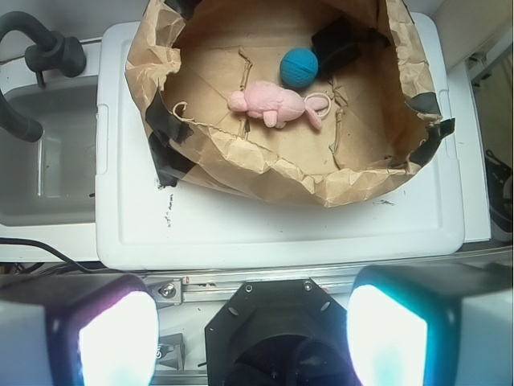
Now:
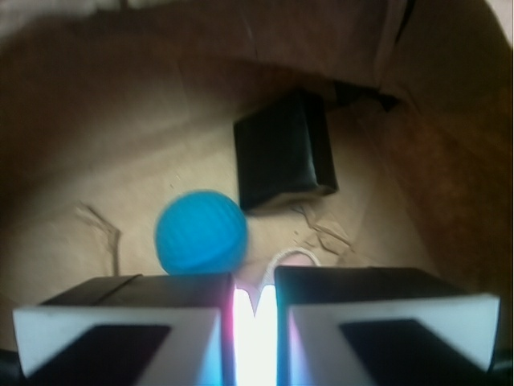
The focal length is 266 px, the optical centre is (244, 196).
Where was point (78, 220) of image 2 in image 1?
[236, 54]
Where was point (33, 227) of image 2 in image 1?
[216, 51]
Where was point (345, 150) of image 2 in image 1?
[362, 64]
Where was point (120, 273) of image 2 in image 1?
[247, 80]
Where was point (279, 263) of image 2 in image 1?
[313, 98]
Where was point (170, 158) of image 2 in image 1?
[282, 41]
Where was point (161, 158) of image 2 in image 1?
[278, 40]
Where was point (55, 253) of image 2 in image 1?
[223, 64]
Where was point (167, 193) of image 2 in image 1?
[276, 55]
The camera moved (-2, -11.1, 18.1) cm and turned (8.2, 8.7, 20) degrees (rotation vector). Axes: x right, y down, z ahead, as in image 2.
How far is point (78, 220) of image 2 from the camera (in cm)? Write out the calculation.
Same point in image 1: (236, 54)
Lens distortion: too large to triangulate
Depth by eye ≈ 12.7 cm
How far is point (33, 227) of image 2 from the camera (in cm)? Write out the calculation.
Same point in image 1: (216, 51)
Lens distortion: too large to triangulate
Depth by eye ≈ 12.4 cm
